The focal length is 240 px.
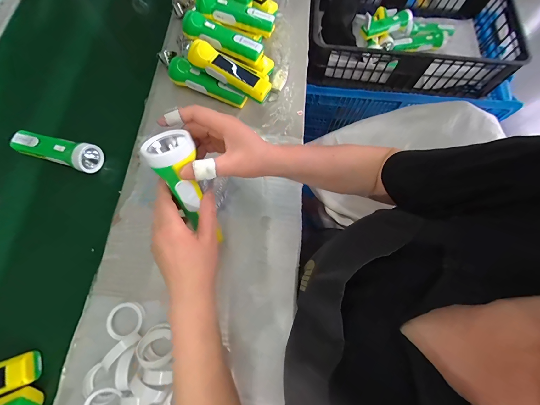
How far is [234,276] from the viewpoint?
0.401 meters

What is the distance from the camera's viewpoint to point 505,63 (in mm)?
649

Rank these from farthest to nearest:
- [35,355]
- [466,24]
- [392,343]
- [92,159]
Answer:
[466,24] → [92,159] → [35,355] → [392,343]

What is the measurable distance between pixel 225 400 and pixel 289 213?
27.7 centimetres

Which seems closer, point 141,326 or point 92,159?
point 141,326

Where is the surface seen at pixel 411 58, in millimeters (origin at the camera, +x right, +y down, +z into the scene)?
(387, -396, 658)

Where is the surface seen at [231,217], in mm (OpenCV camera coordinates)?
(-71, 27, 435)

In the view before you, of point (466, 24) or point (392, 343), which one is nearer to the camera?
point (392, 343)

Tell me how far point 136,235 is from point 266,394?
13.03 inches

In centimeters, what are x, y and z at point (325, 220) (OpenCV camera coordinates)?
(16.7, 5.4, 72.4)

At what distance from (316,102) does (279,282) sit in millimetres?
661

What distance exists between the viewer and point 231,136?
0.905 feet

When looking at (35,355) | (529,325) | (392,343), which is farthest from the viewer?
(35,355)

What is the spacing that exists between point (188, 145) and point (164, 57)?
0.377m

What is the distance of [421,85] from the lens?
0.750 meters

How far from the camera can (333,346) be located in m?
0.207

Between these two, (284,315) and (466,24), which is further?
(466,24)

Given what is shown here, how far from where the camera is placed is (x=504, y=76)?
2.283 ft

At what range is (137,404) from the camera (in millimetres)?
308

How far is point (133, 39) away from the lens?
76.6 cm

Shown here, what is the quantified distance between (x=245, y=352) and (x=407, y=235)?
0.297 meters

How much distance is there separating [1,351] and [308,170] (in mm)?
605

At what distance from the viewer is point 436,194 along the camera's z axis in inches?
9.79
